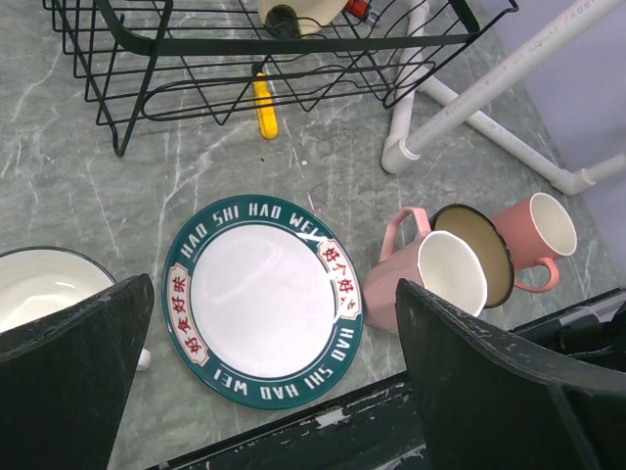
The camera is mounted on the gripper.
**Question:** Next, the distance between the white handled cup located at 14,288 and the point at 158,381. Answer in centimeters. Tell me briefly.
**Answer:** 12.8 centimeters

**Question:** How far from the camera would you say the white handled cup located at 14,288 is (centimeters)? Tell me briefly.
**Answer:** Roughly 27.8 centimeters.

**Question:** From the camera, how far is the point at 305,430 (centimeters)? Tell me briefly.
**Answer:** Close to 37.6 centimeters.

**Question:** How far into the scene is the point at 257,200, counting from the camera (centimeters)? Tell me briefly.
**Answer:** About 42.0 centimeters from the camera.

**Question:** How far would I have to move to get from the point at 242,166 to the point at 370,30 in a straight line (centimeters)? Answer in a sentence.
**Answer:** I'd say 37.3 centimeters.

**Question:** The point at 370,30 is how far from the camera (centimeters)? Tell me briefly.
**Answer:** Around 67.3 centimeters.

